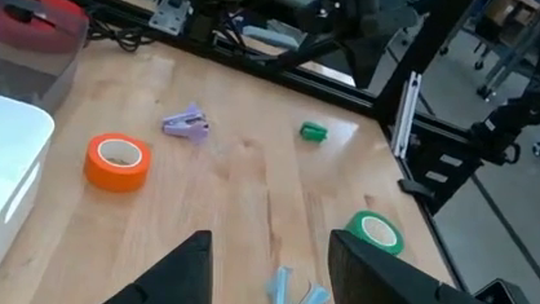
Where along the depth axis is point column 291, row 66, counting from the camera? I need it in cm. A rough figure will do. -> 74 cm
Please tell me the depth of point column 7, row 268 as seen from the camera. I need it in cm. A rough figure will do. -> 28 cm
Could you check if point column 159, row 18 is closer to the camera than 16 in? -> No
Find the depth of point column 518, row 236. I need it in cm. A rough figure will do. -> 250 cm
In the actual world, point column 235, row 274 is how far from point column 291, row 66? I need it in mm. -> 454 mm
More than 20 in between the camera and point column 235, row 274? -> No
